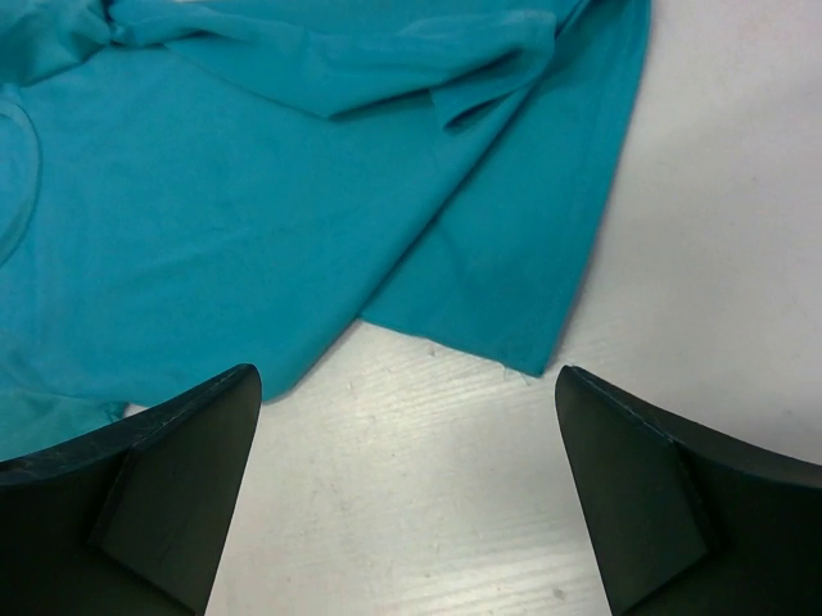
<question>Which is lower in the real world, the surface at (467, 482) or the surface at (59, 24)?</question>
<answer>The surface at (467, 482)</answer>
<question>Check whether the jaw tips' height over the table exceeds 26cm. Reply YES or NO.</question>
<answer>NO</answer>
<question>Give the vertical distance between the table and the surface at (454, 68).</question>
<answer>Approx. 1.6cm</answer>
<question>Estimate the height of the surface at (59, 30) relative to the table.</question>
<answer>Approx. 1.8cm</answer>
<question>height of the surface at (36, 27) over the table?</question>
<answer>Approx. 1.9cm</answer>
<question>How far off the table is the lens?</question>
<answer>Approx. 26.3cm</answer>
